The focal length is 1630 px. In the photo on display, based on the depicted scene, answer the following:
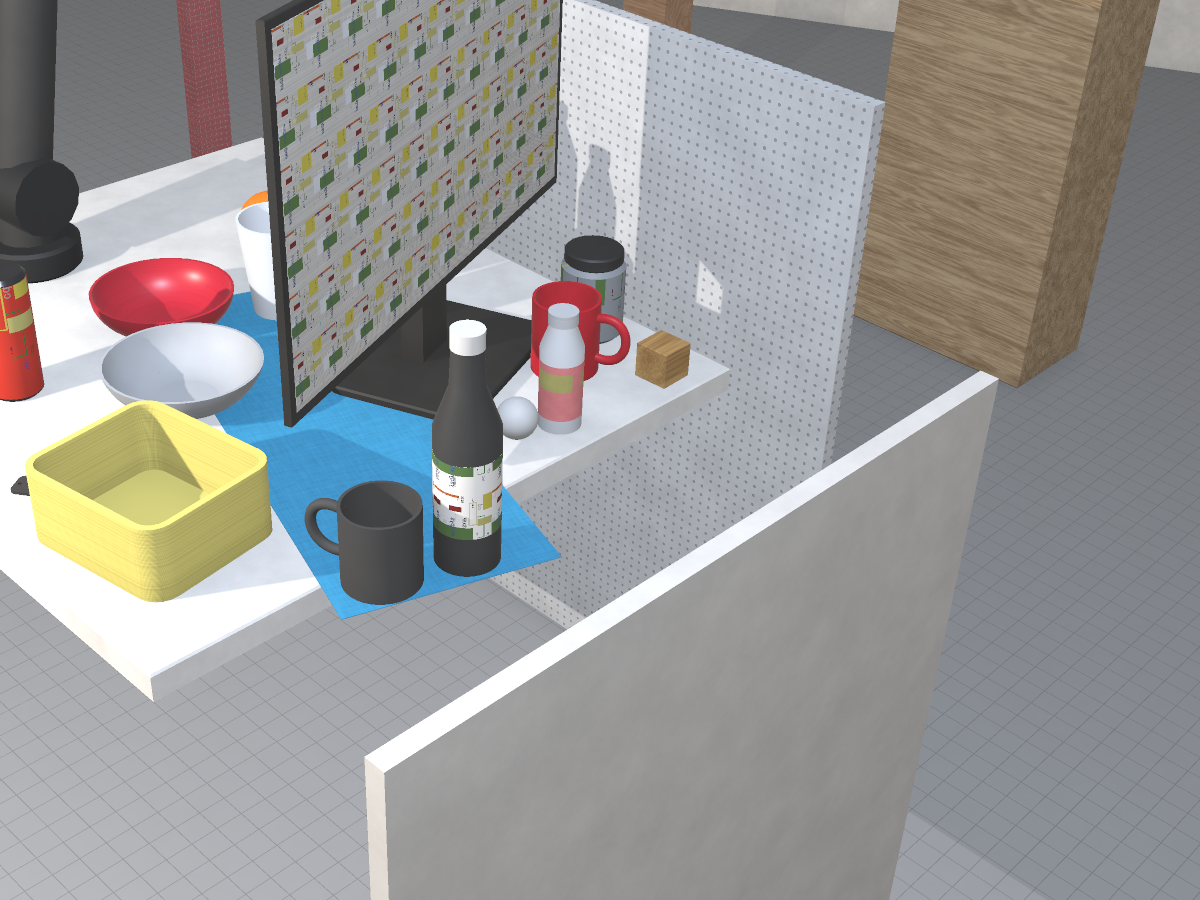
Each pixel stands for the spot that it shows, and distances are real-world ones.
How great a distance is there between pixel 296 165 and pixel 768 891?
2.767 feet

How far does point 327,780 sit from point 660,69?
103.3cm

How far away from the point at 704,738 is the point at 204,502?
46.6cm

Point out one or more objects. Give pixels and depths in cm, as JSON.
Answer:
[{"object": "monitor", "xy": [399, 183], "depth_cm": 152.7}, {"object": "ball", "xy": [518, 417], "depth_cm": 158.2}]

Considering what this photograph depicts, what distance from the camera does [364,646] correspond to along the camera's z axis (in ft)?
7.958

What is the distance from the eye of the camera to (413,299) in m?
1.620

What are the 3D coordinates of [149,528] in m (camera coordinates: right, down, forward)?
(-0.370, 0.064, 1.335)

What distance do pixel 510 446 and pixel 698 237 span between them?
1.639 ft

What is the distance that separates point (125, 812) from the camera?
212.8 cm

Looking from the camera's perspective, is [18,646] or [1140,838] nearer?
[1140,838]

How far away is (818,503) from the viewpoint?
1.352 metres

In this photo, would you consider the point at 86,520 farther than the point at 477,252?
No

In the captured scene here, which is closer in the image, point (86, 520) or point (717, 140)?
point (86, 520)

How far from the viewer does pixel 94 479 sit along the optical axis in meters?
1.480

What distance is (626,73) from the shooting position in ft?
6.420

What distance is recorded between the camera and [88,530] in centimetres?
137.6

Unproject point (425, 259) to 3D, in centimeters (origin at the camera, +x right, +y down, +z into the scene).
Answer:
(-17.4, -19.0, 162.3)

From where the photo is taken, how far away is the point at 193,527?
4.485 ft
